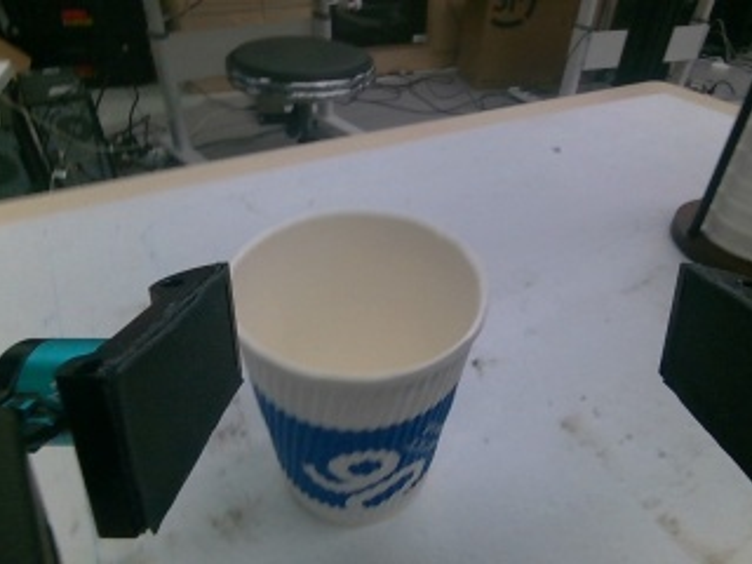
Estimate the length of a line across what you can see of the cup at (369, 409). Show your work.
Actual span ~ 11.1 cm
Endpoints: (352, 211), (379, 518)
Span in the image = sqrt((379 - 352)**2 + (518 - 211)**2) = 308 px
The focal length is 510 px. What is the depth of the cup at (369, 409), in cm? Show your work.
Depth = focal length * actual span / span in the image = 510 * 11.1 / 308 = 18.4 cm
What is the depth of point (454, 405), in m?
0.233
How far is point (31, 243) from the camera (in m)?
0.320
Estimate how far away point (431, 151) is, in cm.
45.4
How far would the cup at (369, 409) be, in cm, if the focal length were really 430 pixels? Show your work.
Depth = focal length * actual span / span in the image = 430 * 11.1 / 308 = 15.5 cm
